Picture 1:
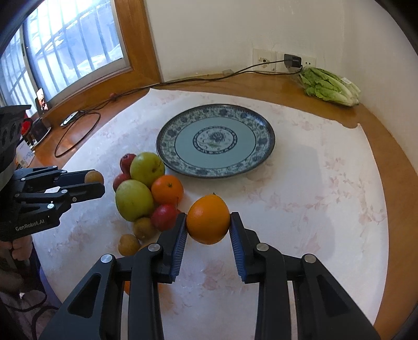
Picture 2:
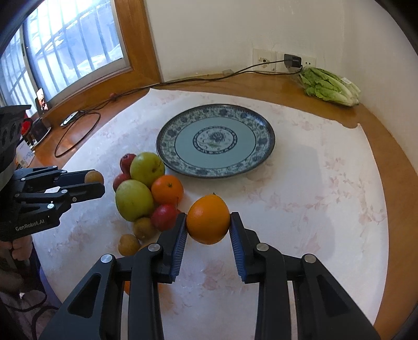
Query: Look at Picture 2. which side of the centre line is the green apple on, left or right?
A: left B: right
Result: A
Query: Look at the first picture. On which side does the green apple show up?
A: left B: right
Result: A
